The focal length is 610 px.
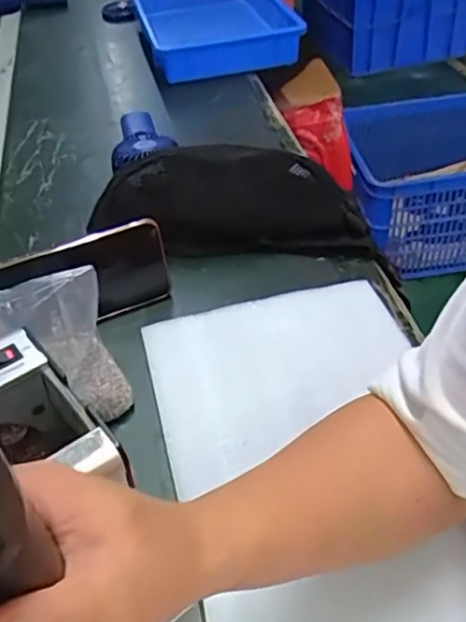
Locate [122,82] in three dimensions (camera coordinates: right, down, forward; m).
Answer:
(-0.180, -0.373, 0.987)

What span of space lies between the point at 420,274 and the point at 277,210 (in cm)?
103.1

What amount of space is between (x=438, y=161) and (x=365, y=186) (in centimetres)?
45.5

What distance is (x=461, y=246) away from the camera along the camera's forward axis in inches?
60.81

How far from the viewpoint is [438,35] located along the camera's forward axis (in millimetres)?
2391

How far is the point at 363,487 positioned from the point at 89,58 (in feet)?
3.253

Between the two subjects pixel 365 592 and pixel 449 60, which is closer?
pixel 365 592

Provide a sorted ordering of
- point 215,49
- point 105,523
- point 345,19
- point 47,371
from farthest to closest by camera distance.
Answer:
point 345,19, point 215,49, point 47,371, point 105,523

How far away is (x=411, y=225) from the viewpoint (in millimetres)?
1494

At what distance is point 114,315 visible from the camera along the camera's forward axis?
0.573m

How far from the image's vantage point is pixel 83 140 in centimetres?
84.9

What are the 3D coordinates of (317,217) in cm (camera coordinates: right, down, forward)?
(8.9, -10.0, 65.1)

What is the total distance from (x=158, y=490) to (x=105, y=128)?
60.1 cm

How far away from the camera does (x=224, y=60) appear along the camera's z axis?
94.9cm

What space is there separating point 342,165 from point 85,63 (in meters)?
0.621

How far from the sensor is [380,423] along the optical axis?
36.4 centimetres

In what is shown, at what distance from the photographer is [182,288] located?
1.942ft

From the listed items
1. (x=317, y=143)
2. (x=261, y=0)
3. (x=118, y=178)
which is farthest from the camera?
(x=317, y=143)

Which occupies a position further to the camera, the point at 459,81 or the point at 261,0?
the point at 459,81

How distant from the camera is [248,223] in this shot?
631 mm

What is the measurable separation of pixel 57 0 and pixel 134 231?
0.957 m

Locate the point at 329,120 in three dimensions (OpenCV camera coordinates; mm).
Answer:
(206, -408, 1311)
